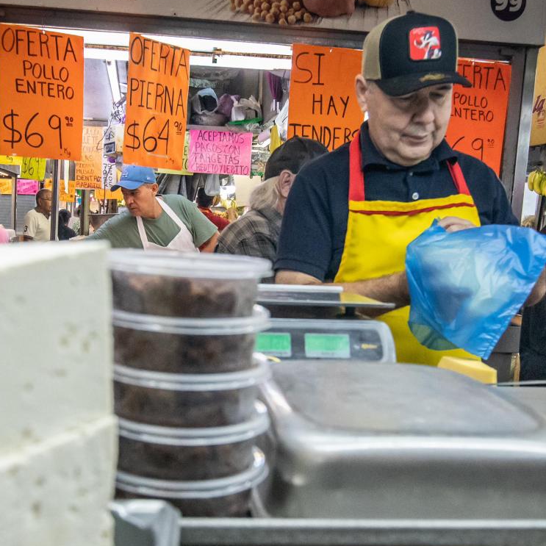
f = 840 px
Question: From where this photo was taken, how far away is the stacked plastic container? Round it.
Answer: Looks like 66 centimeters.

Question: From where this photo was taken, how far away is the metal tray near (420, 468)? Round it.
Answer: Looks like 69 centimeters.

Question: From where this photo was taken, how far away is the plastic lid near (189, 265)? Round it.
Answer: Looks like 65 centimeters.

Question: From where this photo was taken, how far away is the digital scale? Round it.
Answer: Looks like 105 centimeters.

